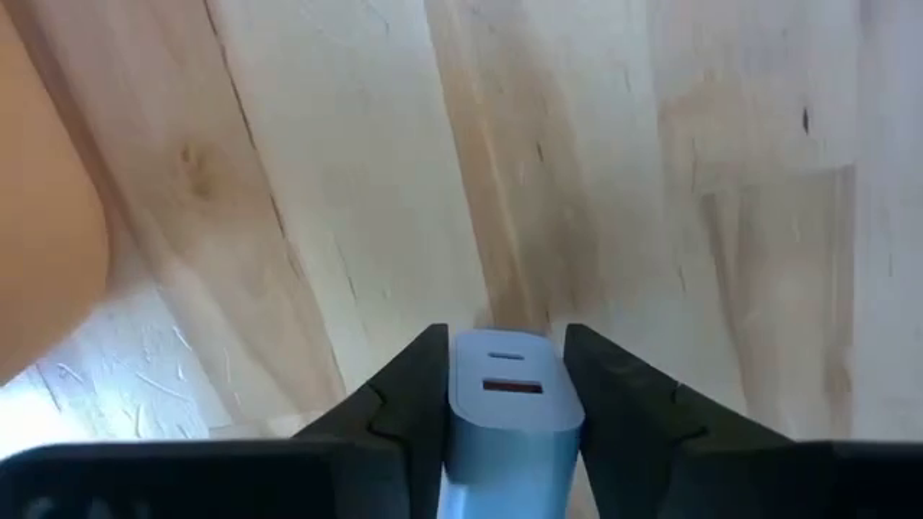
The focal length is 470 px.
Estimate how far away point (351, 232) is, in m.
0.119
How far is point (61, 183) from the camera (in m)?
0.103
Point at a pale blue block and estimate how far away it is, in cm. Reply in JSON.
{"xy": [504, 418], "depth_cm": 8.0}
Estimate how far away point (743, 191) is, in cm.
11.8
